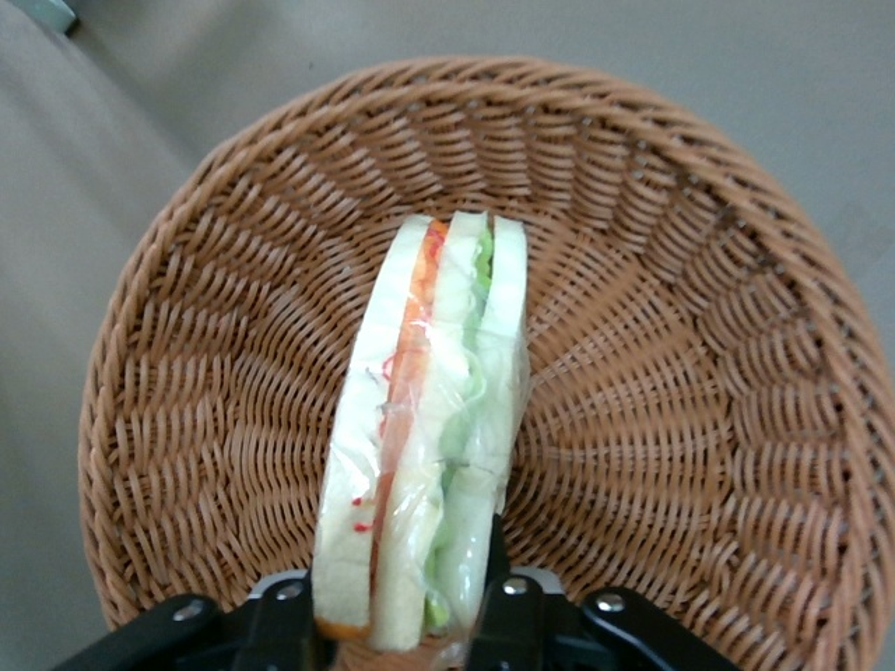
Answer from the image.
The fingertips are 7.7 centimeters off the table.
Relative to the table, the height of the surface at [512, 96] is 5.9 centimeters.
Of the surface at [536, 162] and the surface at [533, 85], the surface at [536, 162] is lower.
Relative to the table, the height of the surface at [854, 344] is 5.8 centimeters.
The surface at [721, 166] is 5.7 centimeters above the table.
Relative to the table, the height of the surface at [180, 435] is 3.1 centimeters.
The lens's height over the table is 23.7 centimeters.
